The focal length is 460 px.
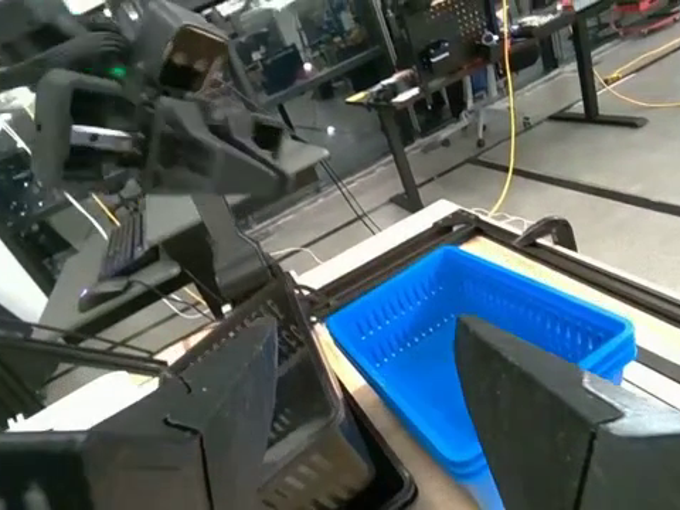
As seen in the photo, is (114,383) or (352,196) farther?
(352,196)

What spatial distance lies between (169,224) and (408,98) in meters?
1.906

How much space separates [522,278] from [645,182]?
8.895ft

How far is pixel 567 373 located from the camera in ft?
0.251

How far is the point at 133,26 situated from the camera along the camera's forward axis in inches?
11.02

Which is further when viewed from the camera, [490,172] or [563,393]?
[490,172]

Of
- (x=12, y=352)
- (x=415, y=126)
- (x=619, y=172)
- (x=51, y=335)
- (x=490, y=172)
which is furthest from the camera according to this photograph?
(x=415, y=126)

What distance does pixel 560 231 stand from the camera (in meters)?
0.688

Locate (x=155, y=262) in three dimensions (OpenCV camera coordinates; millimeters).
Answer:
(-473, 20, 1162)

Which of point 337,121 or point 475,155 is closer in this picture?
point 475,155

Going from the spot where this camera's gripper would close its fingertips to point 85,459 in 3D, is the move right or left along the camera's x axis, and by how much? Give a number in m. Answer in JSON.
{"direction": "left", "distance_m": 0.027}

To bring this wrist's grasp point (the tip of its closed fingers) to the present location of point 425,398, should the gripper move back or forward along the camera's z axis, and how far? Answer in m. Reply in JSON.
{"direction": "forward", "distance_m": 0.200}

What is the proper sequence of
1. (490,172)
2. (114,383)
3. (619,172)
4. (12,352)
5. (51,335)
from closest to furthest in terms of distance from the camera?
(114,383) < (12,352) < (51,335) < (619,172) < (490,172)

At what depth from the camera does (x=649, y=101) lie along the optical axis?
3318mm

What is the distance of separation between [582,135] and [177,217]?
10.162 feet

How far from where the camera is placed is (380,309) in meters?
0.340

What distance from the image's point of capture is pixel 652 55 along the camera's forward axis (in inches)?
159.83

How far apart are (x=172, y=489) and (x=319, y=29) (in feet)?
15.116

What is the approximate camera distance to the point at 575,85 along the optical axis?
4.137m

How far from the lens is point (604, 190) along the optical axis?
256.0cm

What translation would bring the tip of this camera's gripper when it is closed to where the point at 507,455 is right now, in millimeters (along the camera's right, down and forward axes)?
(22, 17, -27)

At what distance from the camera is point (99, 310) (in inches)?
40.42

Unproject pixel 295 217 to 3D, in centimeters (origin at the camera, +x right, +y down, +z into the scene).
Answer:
(-38.5, -32.2, 395.5)

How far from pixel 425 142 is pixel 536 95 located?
123.2cm

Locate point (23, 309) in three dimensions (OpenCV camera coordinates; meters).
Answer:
(-2.401, 0.413, 3.394)

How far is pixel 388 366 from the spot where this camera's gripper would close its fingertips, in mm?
244

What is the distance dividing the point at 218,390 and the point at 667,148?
332.2 cm
